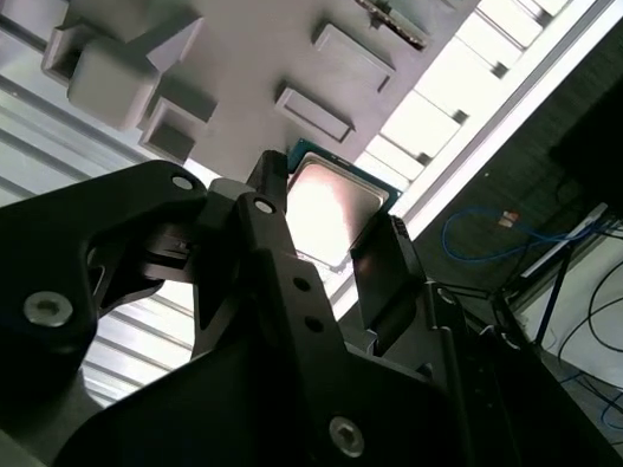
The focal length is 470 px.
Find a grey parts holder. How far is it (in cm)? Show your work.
Pixel: (302, 51)
Endpoints: (44, 67), (427, 67)
Size in the image = 427 - 44 = 383 px
Physical size: about 24.5 cm
Distance from the camera = focal length * physical size / size in the image = 470 * 24.5 / 383 = 30.1 cm
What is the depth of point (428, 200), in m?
0.378
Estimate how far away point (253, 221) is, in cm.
10.3
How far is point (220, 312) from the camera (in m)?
0.099
